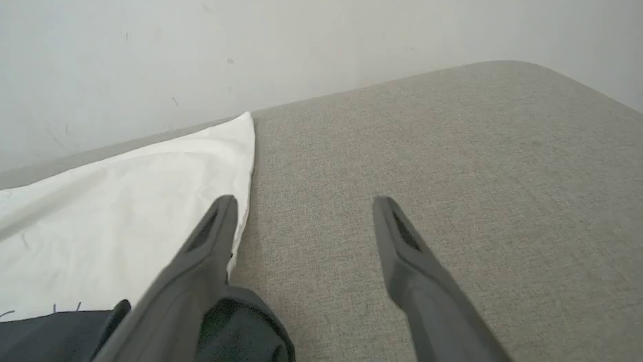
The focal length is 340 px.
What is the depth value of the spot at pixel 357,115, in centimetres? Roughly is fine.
40
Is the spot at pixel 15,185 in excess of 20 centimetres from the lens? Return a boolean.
True
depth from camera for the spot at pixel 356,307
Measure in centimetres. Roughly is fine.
21
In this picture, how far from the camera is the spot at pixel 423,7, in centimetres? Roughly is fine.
56
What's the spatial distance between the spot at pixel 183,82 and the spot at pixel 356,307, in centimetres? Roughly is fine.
54
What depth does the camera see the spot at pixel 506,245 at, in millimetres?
224
